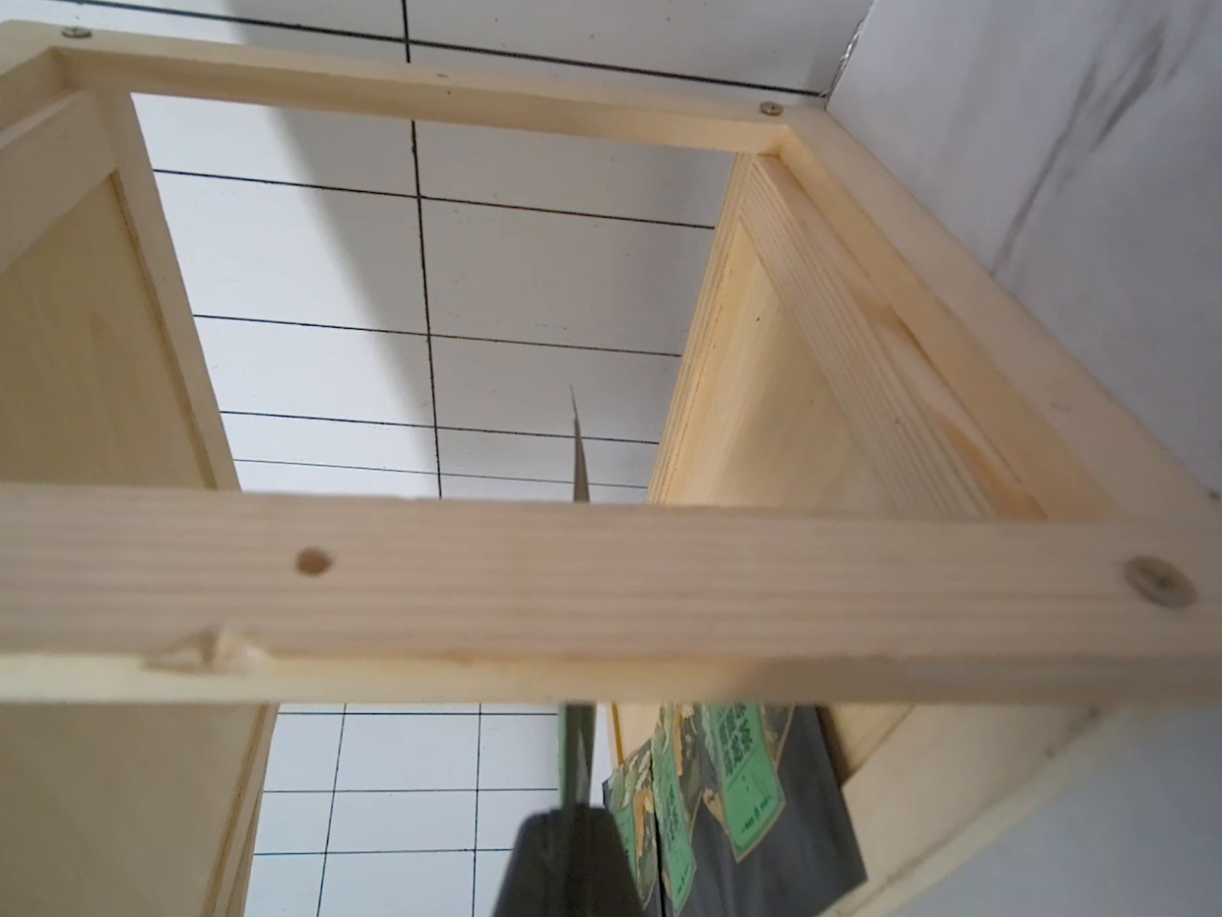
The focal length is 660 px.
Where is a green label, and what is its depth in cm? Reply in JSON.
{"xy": [675, 824], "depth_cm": 24.4}
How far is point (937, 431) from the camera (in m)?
0.115
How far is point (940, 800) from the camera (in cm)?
11.0
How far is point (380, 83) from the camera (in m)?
0.191
